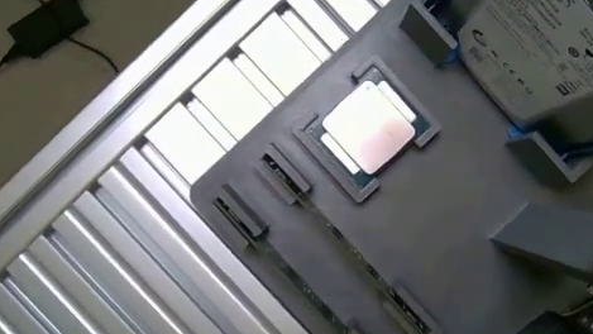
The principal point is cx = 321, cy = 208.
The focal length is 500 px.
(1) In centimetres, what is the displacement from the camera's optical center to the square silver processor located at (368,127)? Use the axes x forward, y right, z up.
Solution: (28.0, 2.7, 4.6)
